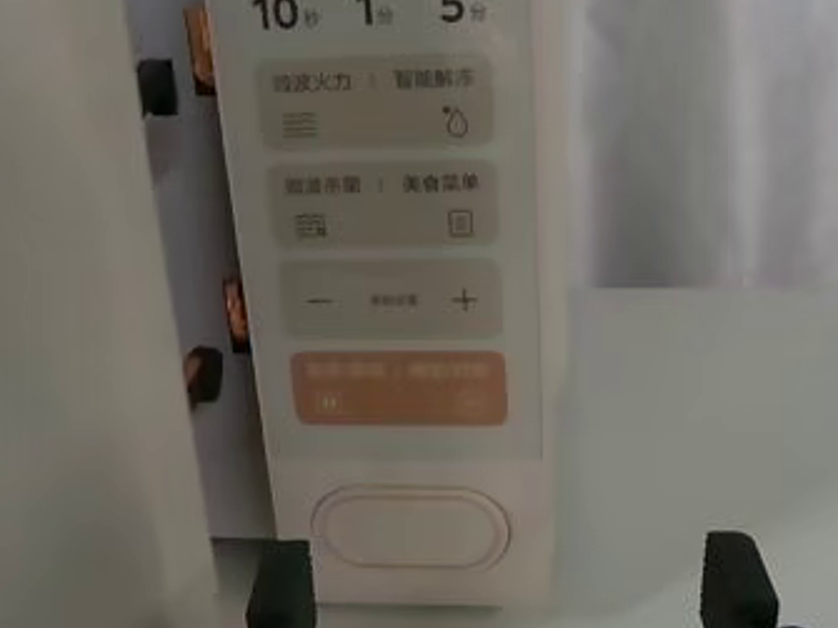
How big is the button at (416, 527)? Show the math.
Actual span ~ 5.8 cm
Opposite edges: (311, 527), (509, 527)
Span in pixels = 509 - 311 = 198 px
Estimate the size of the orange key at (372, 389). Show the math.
Actual span ~ 5.9 cm
Opposite edges: (293, 389), (506, 389)
Span in pixels = 506 - 293 = 213 px
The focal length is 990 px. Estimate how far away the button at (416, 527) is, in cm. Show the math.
Distance from the camera = focal length * actual span / span in pixels = 990 * 5.8 / 198 = 29.0 cm
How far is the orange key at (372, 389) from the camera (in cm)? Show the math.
Distance from the camera = focal length * actual span / span in pixels = 990 * 5.9 / 213 = 27.4 cm
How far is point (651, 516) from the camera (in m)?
0.353
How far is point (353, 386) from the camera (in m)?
0.270
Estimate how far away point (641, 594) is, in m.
0.316
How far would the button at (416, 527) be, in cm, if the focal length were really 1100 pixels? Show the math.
Distance from the camera = focal length * actual span / span in pixels = 1100 * 5.8 / 198 = 32.2 cm
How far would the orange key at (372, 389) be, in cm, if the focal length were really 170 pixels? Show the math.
Distance from the camera = focal length * actual span / span in pixels = 170 * 5.9 / 213 = 4.7 cm
